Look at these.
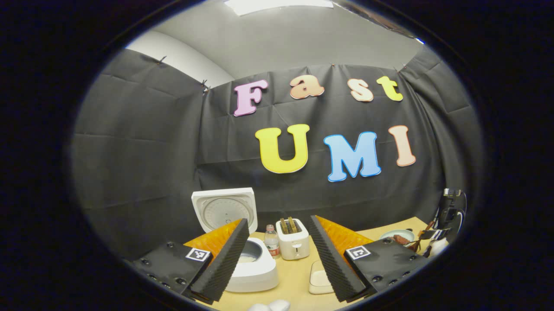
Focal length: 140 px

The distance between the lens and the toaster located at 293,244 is 49.3 cm.
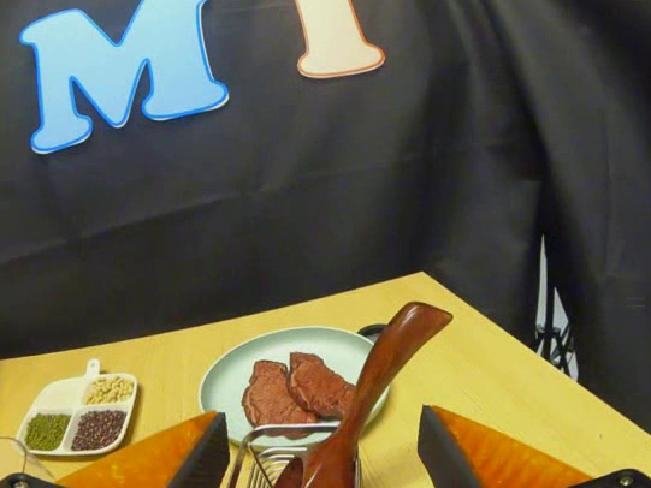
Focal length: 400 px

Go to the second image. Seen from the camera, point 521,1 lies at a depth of 54.5 cm.
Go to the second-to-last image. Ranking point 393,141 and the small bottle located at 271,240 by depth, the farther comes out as point 393,141.
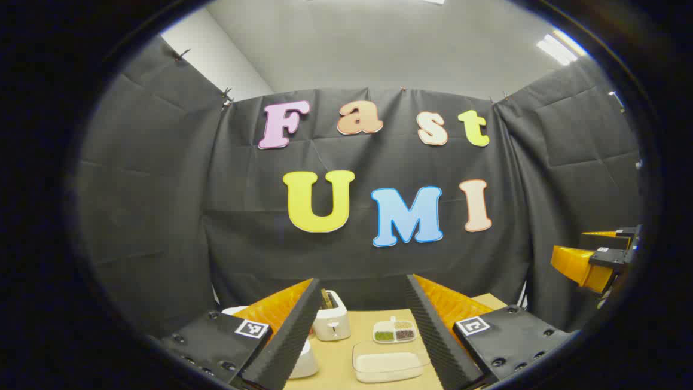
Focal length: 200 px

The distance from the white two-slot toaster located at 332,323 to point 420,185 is 81.7 cm.
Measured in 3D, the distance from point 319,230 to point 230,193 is 58.2 cm.
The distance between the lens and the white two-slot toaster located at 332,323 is 54.4 cm.
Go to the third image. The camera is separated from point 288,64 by 192.0 cm.
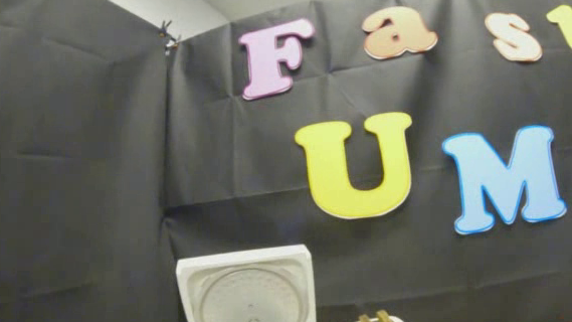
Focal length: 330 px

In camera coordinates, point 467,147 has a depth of 84.6 cm.
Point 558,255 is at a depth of 67.7 cm.
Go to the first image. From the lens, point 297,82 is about 91.3 cm away.
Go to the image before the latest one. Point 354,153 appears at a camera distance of 96.6 cm.
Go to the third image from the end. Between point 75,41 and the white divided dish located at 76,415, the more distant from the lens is point 75,41.
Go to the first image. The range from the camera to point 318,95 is 86.4 cm.
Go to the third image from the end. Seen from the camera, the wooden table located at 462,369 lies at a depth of 36.2 cm.
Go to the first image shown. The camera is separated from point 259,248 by 47.7 cm.
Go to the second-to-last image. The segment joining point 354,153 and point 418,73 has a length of 196.6 cm.
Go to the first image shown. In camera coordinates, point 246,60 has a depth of 193.0 cm.
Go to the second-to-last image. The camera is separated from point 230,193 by 97.1 cm.
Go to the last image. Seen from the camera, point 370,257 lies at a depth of 90.0 cm.
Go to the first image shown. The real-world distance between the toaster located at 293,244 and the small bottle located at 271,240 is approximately 11.3 cm.
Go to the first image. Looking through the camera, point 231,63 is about 197.5 cm away.
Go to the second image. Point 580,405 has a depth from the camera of 26.8 cm.
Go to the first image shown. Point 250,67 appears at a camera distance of 213.0 cm.
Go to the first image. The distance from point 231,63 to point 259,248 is 302.5 cm.
